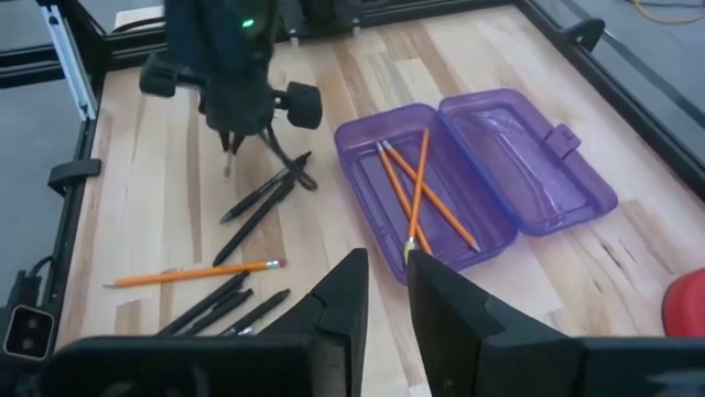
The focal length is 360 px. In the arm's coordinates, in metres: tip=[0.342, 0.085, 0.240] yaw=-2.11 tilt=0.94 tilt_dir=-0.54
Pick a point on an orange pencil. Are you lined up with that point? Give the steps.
Orange pencil: pixel (196, 274)
Spot straight below the gripper: (366, 375)
Error right in the image ≈ -0.179 m
Error up in the image ≈ 0.098 m
Image right, in the arm's axes = (cos(yaw), sin(yaw)) = (cos(-2.11), sin(-2.11)) = (-0.513, -0.858)
Image up, in the arm's axes = (-sin(yaw), cos(yaw)) = (0.858, -0.513)
Move = error right × image right + error up × image up = -0.179 × (-0.513, -0.858) + 0.098 × (0.858, -0.513) = (0.176, 0.103) m
Target = tip + move = (0.342, 0.085) + (0.176, 0.103) = (0.518, 0.188) m
Length of the move = √(0.176² + 0.103²) = 0.204 m
Lined up (within 0.02 m)? 0.204 ≥ 0.02, so no
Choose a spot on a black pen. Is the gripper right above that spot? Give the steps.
Black pen: pixel (260, 310)
Spot straight below the gripper: (366, 375)
Error right in the image ≈ -0.105 m
Error up in the image ≈ 0.058 m
Image right, in the arm's axes = (cos(yaw), sin(yaw)) = (cos(-2.11), sin(-2.11)) = (-0.513, -0.858)
Image up, in the arm's axes = (-sin(yaw), cos(yaw)) = (0.858, -0.513)
Move = error right × image right + error up × image up = -0.105 × (-0.513, -0.858) + 0.058 × (0.858, -0.513) = (0.104, 0.060) m
Target = tip + move = (0.342, 0.085) + (0.104, 0.060) = (0.446, 0.145) m
Length of the move = √(0.104² + 0.060²) = 0.120 m
Lined up (within 0.02 m)? 0.120 ≥ 0.02, so no
